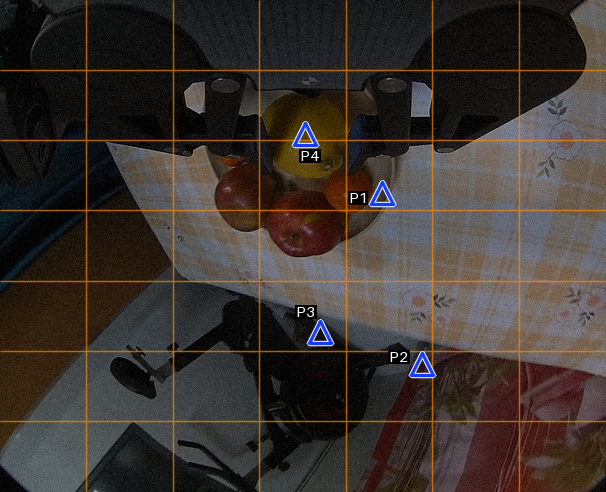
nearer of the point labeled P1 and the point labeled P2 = The point labeled P1
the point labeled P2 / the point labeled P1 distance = 82.5 cm
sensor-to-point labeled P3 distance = 133.6 cm
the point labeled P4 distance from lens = 14.3 cm
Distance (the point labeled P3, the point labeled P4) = 130.8 cm
